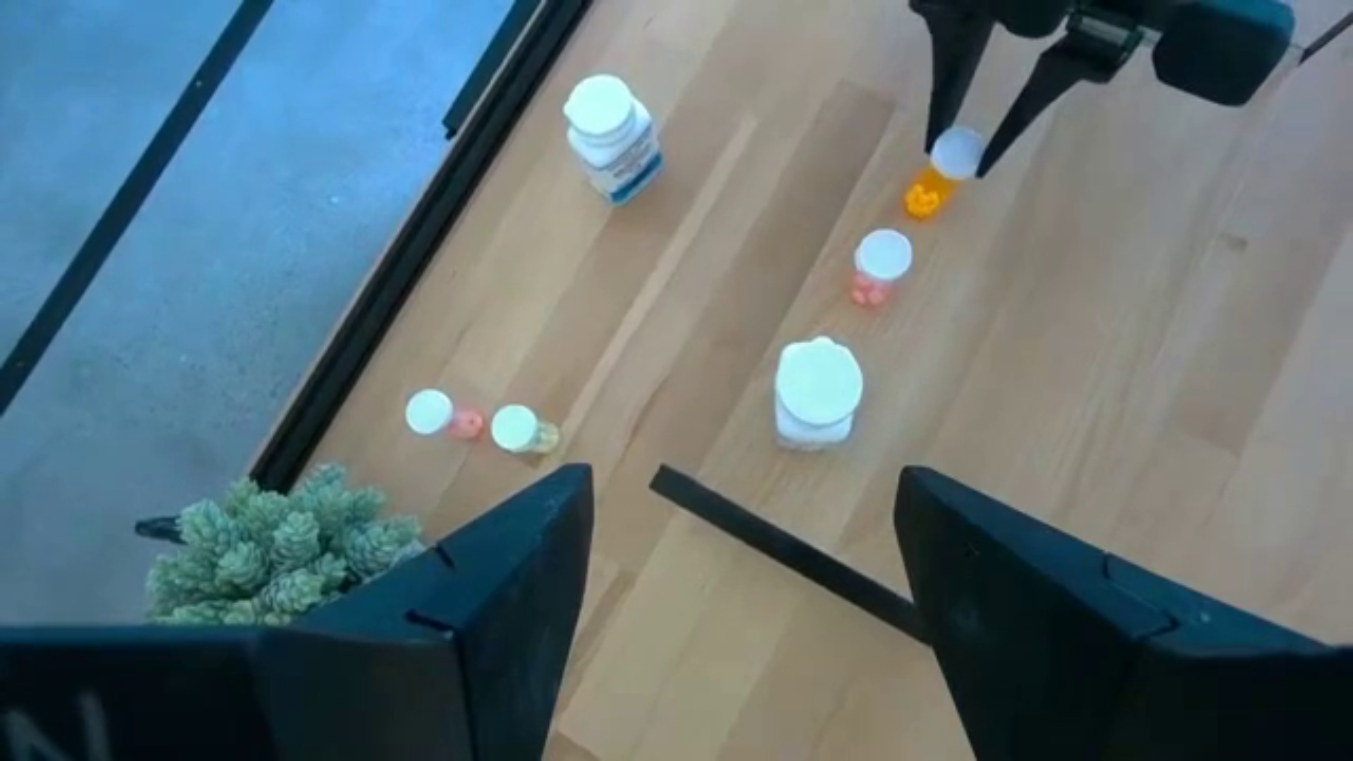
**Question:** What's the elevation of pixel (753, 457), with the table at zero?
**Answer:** Around 0.0 inches.

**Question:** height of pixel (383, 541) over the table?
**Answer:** Around 2.3 inches.

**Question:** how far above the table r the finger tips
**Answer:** Around 11.4 inches.

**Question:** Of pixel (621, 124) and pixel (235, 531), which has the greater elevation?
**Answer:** Pixel (235, 531).

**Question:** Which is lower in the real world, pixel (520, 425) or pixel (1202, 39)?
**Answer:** Pixel (520, 425).

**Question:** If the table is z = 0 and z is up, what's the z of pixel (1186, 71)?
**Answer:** Around 5.8 inches.

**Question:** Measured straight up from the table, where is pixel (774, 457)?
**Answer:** Around 0.0 inches.

